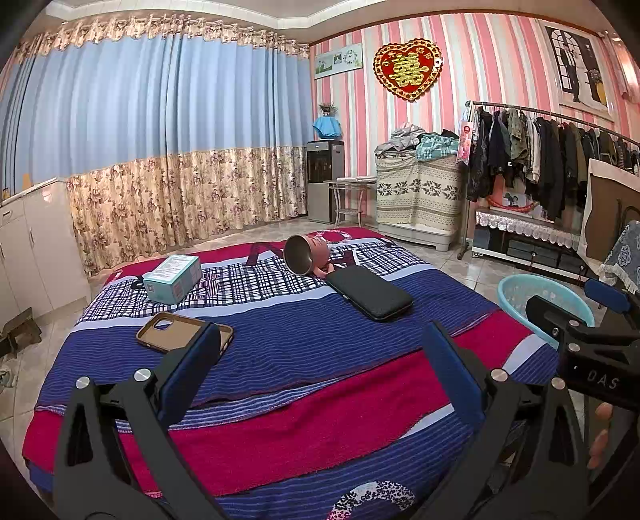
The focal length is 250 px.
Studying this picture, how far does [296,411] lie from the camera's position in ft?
0.66

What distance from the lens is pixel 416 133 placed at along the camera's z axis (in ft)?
6.46

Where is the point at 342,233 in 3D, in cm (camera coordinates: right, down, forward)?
(5.9, -5.7, 64.7)

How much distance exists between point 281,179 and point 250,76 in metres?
1.36

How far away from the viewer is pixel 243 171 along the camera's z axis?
2556mm

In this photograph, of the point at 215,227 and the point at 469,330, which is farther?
the point at 215,227

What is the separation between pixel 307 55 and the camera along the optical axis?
2658mm

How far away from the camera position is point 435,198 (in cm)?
189.7

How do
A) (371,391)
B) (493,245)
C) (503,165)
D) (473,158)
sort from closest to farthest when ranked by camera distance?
(371,391) < (503,165) < (473,158) < (493,245)

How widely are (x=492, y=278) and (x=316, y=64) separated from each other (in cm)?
332.4

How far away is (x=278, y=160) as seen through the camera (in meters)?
2.80

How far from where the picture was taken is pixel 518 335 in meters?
0.26

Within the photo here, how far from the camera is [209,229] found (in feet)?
8.02

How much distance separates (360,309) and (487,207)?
7.110 feet

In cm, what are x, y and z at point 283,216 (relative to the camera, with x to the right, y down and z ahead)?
(-45.2, -48.1, 307.7)

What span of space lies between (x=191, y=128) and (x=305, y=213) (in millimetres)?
1846

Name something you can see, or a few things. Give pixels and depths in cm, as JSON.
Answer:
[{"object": "curtains", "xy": [160, 132], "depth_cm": 174.5}, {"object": "bed", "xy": [304, 320], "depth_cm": 34.1}, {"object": "box", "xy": [173, 278], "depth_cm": 36.8}]

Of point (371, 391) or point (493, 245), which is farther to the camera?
point (493, 245)
